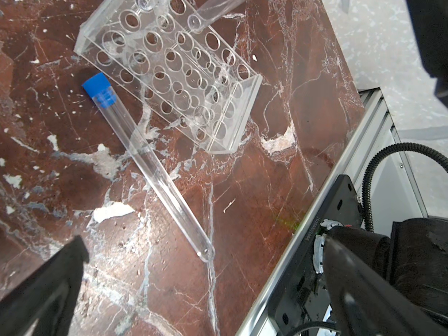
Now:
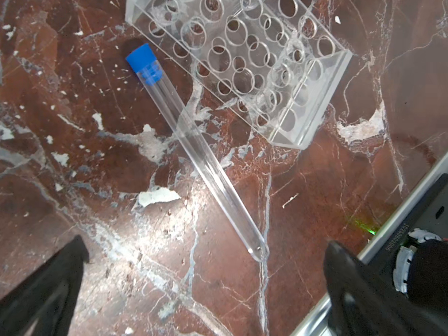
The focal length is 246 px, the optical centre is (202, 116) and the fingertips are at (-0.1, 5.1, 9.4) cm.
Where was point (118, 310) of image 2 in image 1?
[73, 333]
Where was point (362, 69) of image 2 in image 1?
[275, 96]
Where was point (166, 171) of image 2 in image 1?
[120, 187]
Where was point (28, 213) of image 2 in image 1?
out of view
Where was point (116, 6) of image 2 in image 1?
[71, 39]
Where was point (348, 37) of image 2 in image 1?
[263, 71]
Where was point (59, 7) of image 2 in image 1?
[16, 37]
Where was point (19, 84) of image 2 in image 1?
out of view
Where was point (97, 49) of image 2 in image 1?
[53, 76]
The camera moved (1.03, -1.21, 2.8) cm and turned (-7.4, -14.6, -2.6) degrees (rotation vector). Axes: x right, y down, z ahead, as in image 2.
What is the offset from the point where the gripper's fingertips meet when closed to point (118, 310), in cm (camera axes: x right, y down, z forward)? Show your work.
Match in image 1: (73, 333)
Lens distortion: small
Without the rotation = (73, 333) rotated by (7.4, 14.6, 2.6) degrees = (145, 263)
Disparity in y = 263 - 310 = -47 px
Pixels from centre = 263 - 116 = 147 px
Depth = (focal length * move down - pixels from centre * move ahead) / disparity = (246 * (-1.21) - 147 * 2.8) / (-47) = (-297.66 - 411.6) / (-47) = -709.26 / (-47) = 15.1 cm
Right of the camera ≈ -5.2 cm
Down from the camera ≈ 11.2 cm
From the fingertips = (right, down, depth) - fingertips = (-5.2, 11.2, 15.1) - (-0.1, 5.1, 9.4) = (-5.1, 6.1, 5.7) cm
Between the fingers? no
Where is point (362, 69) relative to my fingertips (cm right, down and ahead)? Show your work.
Match in image 1: (275, 96)
Lens distortion: small
Without the rotation = (275, 96) rotated by (7.4, 14.6, 2.6) degrees = (355, 64)
Disparity in x = 355 - 362 = -7 px, too small to triangulate
Depth ≈ 22.6 cm
Right of the camera ≈ 14.7 cm
Down from the camera ≈ -4.0 cm
From the fingertips = (right, down, depth) - fingertips = (14.7, -4.0, 22.6) - (-0.1, 5.1, 9.4) = (14.8, -9.1, 13.2) cm
Between the fingers? no
